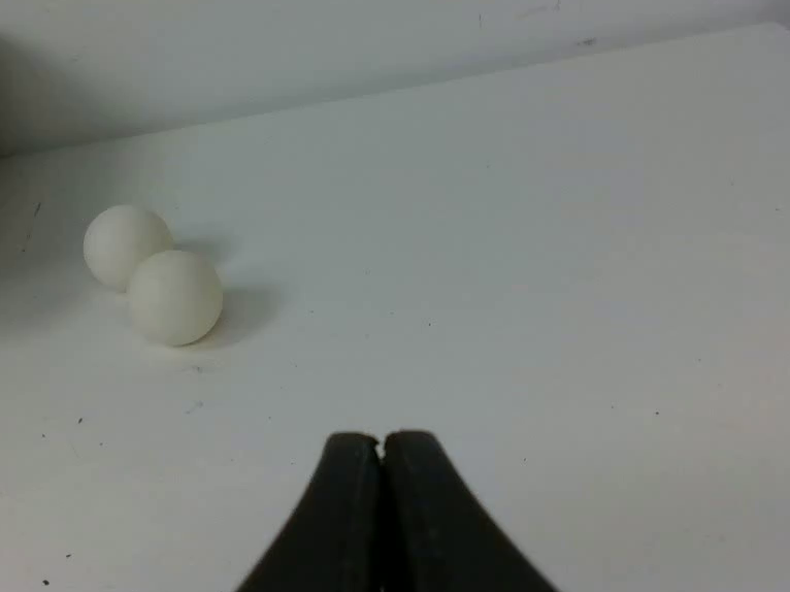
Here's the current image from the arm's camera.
Give me the width of the ball located at (x=176, y=296), please.
(a) 14.4 centimetres (b) 7.5 centimetres (c) 3.9 centimetres
c
please estimate depth for the ball located at (x=176, y=296)
(a) 38.7 centimetres (b) 20.0 centimetres (c) 10.4 centimetres (d) 74.9 centimetres
a
